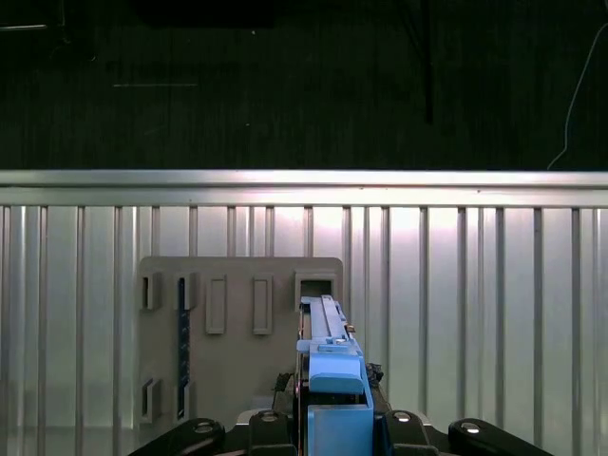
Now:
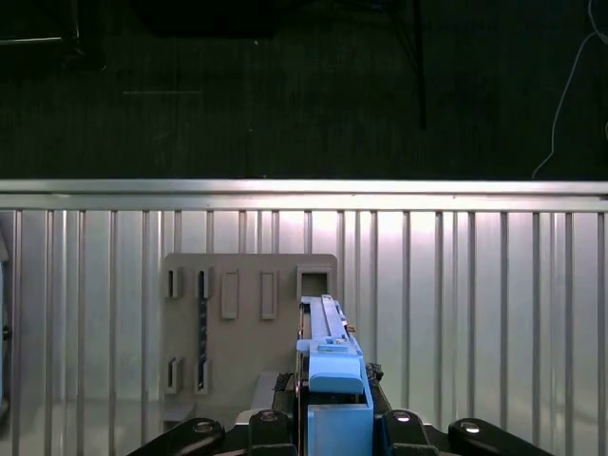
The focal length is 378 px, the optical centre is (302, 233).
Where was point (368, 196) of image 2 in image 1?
[379, 189]
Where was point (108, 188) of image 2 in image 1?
[74, 180]
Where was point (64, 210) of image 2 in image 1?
[22, 206]
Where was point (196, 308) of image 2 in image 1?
[175, 321]
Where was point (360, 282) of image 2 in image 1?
[369, 290]
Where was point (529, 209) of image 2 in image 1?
[568, 204]
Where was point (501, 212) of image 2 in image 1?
[534, 208]
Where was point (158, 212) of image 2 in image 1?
[132, 208]
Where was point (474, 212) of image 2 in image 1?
[503, 208]
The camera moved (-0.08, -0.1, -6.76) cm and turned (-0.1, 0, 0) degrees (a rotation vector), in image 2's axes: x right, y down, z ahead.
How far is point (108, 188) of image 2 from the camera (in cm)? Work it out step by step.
Same point in image 1: (74, 180)
Lens distortion: small
With the camera's turn undone = (74, 180) rotated by (0.1, 0, 0) degrees = (74, 179)
Parallax in x = 74 - 108 = -34 px
Pixels from centre = 74 - 302 = -228 px
Depth = (focal length * move right - pixels from centre * move ahead) / parallax = (378 * (-0.08) - (-228) * (-6.76)) / (-34) = (-30.24 - 1541.28) / (-34) = -1571.52 / (-34) = 46.2 cm
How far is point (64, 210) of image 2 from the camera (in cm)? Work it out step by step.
Same point in image 1: (22, 206)
Lens distortion: small
With the camera's turn undone = (22, 206) rotated by (0.1, 0, 0) degrees = (22, 205)
Parallax in x = 22 - 64 = -42 px
Pixels from centre = 22 - 302 = -280 px
Depth = (focal length * move right - pixels from centre * move ahead) / parallax = (378 * (-0.08) - (-280) * (-6.76)) / (-42) = (-30.24 - 1892.8) / (-42) = -1923.04 / (-42) = 45.8 cm
